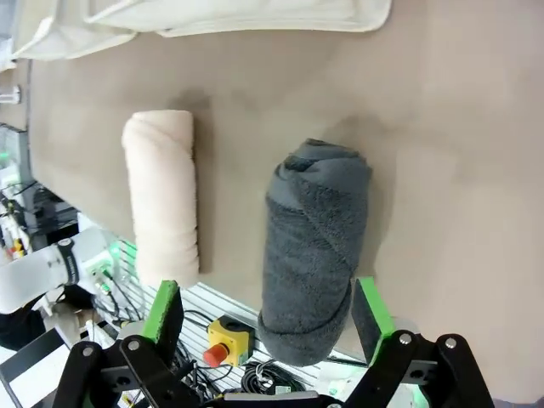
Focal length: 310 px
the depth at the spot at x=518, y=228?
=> 196 millimeters
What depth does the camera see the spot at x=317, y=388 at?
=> 508 millimeters
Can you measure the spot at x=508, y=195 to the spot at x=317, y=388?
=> 478 millimeters
